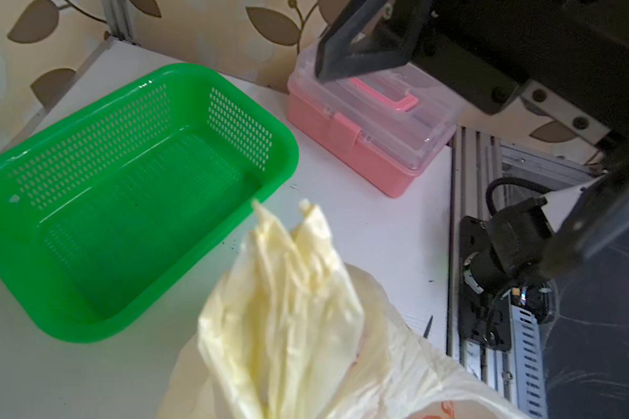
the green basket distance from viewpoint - 511 millimetres.
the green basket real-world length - 374 millimetres.
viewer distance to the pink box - 525 millimetres.
